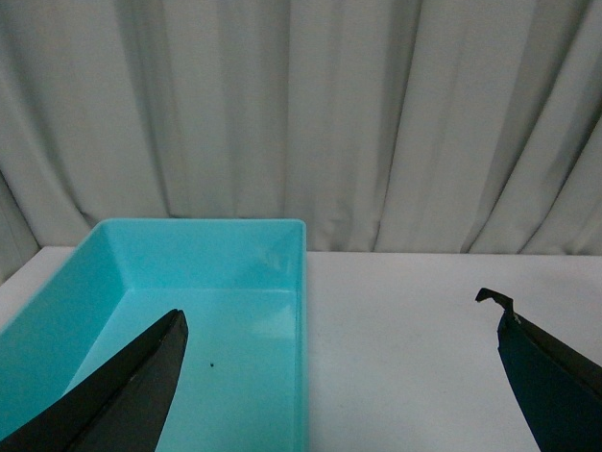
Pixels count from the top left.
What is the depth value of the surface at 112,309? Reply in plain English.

Depth: 45.9 centimetres.

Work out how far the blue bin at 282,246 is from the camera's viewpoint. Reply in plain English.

Roughly 46.6 centimetres from the viewpoint.

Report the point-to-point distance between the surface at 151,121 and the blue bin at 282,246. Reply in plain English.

The distance is about 22.0 centimetres.

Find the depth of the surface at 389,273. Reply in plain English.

Maybe 53.9 centimetres.

